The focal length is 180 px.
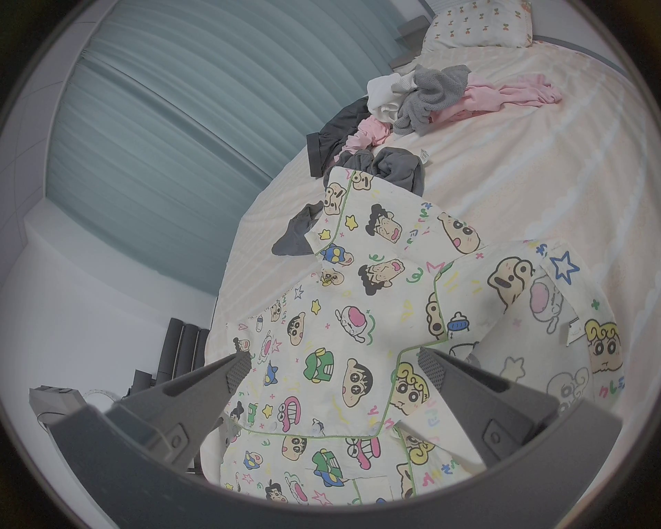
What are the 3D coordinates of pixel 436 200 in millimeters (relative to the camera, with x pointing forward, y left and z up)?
(208, -142, 85)

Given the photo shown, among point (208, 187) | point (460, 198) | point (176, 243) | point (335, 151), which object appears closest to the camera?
point (460, 198)

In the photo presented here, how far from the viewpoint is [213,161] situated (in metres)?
1.083

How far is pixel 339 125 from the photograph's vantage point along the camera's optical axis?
0.432 metres

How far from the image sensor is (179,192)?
114.8 cm

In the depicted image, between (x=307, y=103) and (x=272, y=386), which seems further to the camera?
(x=307, y=103)

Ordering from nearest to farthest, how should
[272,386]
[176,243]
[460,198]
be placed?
[460,198], [272,386], [176,243]

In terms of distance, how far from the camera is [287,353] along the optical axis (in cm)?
26.8

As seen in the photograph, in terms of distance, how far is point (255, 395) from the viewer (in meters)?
0.263

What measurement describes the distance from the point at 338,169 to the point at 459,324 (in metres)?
0.250

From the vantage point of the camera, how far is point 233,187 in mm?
1272

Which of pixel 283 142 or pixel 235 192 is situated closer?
pixel 283 142

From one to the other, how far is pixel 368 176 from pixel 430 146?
0.519ft

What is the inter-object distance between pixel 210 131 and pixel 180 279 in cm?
165.9

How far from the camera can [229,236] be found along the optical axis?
5.167ft

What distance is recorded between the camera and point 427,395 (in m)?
0.123

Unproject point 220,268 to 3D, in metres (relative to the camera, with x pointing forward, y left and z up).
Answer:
(1.802, 1.226, -0.044)

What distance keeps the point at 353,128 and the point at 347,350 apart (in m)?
0.524

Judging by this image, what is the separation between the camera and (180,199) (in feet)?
3.909

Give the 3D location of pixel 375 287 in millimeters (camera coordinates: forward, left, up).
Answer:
(215, -56, -27)

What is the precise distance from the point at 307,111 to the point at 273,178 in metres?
0.568

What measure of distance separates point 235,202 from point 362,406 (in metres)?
1.618

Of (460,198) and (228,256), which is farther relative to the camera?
(228,256)
